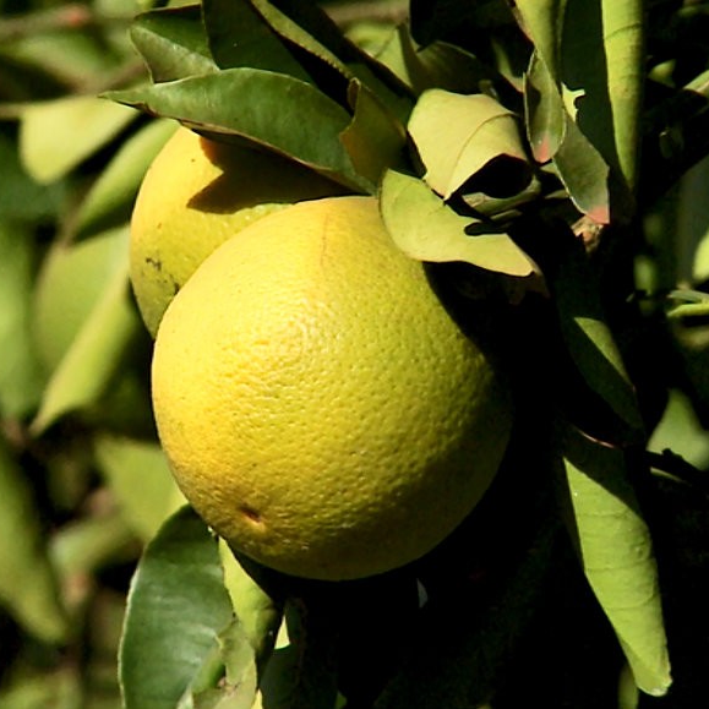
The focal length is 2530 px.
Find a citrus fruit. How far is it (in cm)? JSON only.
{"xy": [326, 397], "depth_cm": 54.2}
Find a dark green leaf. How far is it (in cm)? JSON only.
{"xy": [616, 555], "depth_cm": 55.0}
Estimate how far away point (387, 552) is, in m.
0.556
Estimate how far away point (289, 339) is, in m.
0.541
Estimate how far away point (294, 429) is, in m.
0.543
